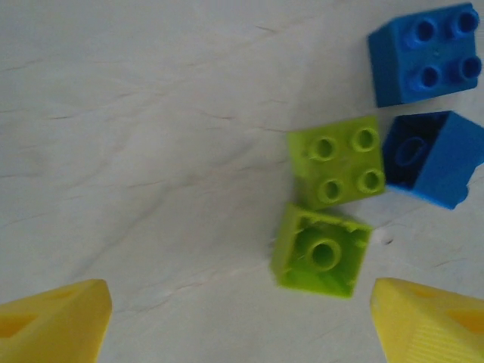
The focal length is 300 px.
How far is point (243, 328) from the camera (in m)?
0.142
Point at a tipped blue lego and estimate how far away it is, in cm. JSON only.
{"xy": [431, 156], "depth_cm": 10.4}
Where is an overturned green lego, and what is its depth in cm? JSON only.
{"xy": [321, 252], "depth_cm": 12.0}
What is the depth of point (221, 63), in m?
0.122
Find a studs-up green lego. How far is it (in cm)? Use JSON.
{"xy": [338, 160], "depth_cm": 11.1}
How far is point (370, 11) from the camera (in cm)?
12.5
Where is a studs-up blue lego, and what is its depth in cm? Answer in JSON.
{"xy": [425, 51], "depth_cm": 10.9}
